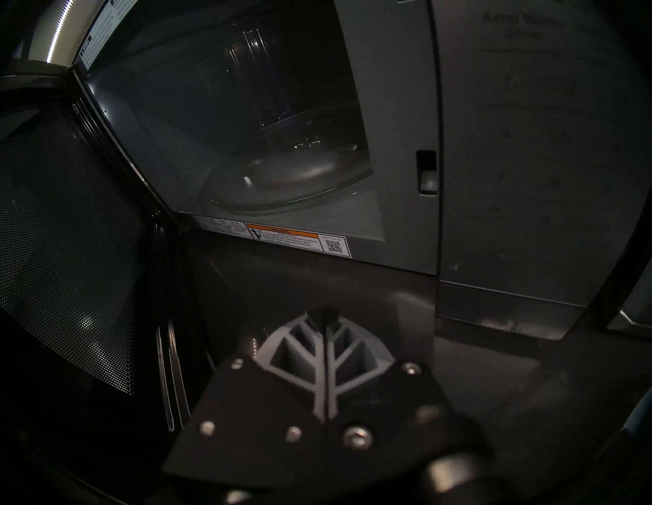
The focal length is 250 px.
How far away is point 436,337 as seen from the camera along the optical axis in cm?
17.7

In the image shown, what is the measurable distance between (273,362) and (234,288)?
0.219 m

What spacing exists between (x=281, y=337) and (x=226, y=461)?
4.9cm

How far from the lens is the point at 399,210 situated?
6.67 inches

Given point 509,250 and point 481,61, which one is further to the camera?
point 509,250

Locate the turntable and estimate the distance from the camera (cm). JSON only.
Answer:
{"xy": [300, 175], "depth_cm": 30.1}

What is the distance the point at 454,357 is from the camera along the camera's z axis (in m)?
0.163

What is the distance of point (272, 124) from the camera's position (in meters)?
0.507

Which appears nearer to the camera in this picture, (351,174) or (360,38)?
(360,38)

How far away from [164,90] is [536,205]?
466 millimetres

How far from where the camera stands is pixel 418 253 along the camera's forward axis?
0.191 metres

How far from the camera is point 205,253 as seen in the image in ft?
1.133

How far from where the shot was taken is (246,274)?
0.953ft

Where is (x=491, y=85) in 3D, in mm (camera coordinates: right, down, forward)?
(53, -51, 67)

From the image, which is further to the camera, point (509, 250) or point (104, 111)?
point (104, 111)

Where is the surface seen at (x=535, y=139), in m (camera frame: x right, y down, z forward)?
(0.072, -0.036, 0.071)

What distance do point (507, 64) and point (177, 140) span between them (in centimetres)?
43.7

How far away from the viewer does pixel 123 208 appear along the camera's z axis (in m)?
0.324
